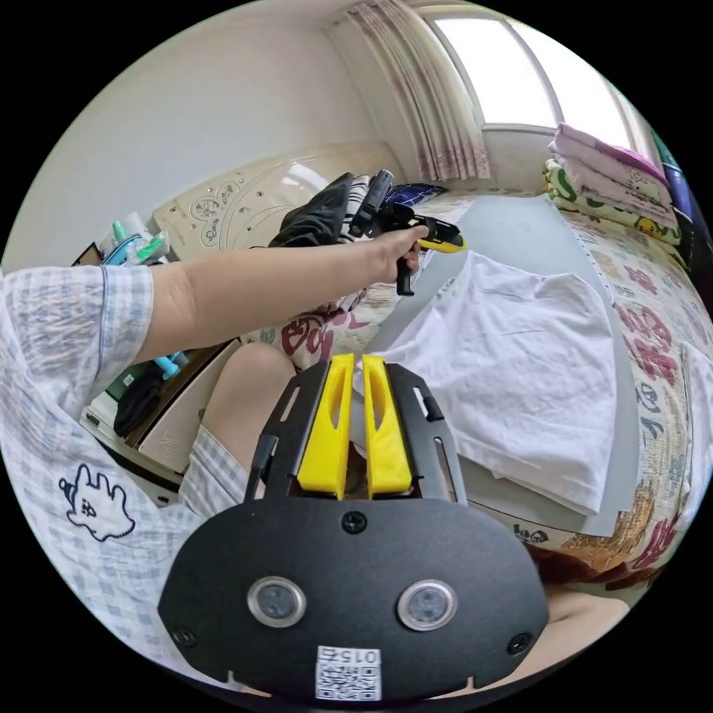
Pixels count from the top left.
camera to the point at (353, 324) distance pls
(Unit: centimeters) 52.3
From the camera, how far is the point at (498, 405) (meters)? 0.265
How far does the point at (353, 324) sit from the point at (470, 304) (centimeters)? 28.1
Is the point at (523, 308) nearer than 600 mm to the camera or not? Yes
